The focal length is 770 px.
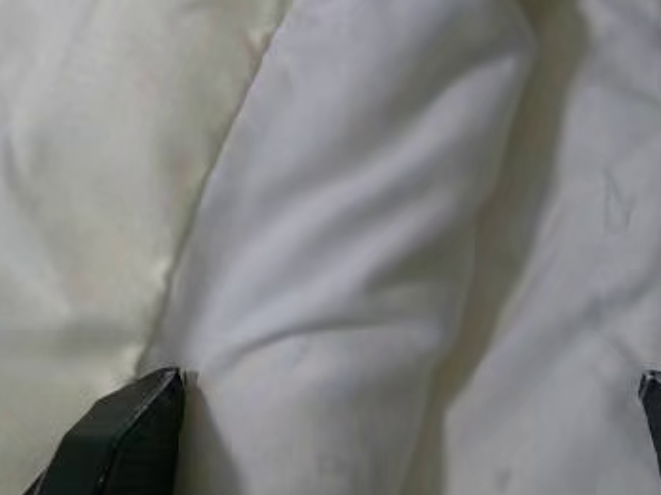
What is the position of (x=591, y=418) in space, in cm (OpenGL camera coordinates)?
(3.9, -2.6, -11.3)

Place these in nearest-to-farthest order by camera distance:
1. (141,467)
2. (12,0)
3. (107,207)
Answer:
(141,467), (107,207), (12,0)

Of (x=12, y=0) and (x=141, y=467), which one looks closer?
(x=141, y=467)

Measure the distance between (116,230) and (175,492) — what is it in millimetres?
40

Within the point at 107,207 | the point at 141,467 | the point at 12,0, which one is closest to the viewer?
the point at 141,467

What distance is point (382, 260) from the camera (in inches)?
4.41

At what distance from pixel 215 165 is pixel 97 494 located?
55 millimetres

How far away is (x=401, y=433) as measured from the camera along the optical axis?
0.107 m

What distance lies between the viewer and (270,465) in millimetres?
98

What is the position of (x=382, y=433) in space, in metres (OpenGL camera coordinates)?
(0.007, -0.026, -0.104)

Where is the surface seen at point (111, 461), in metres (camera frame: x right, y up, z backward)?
(-0.024, -0.023, -0.082)

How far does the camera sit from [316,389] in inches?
4.04

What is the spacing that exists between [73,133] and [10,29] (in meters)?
0.041

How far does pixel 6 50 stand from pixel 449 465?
0.109 metres

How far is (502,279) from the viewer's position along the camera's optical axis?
0.417 ft

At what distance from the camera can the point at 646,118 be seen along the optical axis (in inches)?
5.66

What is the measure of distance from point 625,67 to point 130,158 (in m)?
0.095

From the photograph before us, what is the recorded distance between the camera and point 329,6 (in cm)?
12.5

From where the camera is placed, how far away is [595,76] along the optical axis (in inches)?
5.84

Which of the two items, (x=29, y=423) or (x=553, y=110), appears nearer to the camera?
(x=29, y=423)

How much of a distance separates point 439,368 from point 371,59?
0.049 meters

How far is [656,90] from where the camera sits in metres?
0.148
